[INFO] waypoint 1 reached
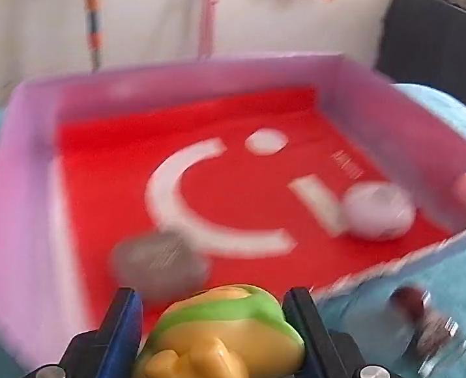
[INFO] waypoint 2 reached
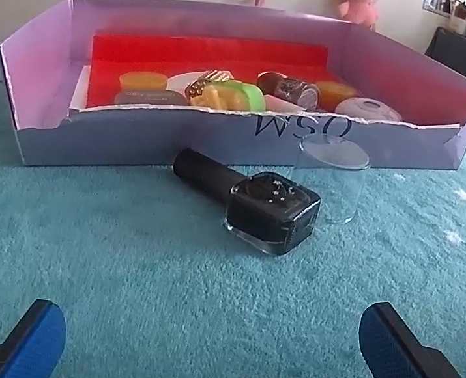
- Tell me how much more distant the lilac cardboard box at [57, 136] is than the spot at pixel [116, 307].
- I'd say 2.1 inches.
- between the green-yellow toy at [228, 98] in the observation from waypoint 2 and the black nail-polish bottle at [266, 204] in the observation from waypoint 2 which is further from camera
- That would be the green-yellow toy.
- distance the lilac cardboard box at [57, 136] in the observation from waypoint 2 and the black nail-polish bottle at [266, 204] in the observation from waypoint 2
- 4.2 inches or so.
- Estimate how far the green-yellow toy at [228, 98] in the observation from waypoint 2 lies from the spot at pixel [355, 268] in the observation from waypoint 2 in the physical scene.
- Approximately 4.8 inches.
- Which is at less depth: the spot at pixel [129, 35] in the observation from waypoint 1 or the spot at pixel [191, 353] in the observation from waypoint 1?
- The spot at pixel [191, 353] in the observation from waypoint 1.
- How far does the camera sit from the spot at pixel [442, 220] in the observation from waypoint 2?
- The camera is 8.5 inches from the spot at pixel [442, 220] in the observation from waypoint 2.
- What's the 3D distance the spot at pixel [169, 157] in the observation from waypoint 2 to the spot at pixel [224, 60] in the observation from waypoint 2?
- Just about 8.5 inches.
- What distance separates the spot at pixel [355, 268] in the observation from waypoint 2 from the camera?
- Its depth is about 6.7 inches.
